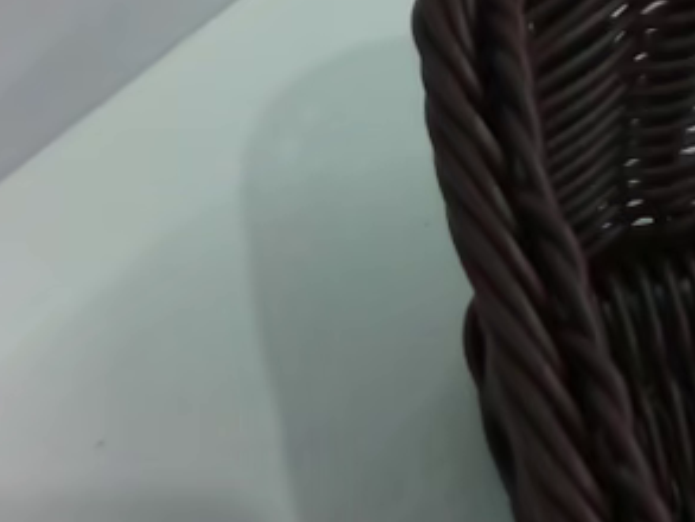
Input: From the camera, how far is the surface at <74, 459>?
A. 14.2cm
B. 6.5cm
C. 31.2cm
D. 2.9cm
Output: C
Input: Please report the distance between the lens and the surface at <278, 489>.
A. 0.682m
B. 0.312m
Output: B
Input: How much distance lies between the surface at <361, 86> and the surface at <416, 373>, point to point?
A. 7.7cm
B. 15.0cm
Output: A
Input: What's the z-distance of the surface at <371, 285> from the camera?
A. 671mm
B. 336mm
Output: B
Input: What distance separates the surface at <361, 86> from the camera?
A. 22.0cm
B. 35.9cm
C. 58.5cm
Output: B
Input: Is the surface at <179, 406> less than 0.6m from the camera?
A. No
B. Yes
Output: B
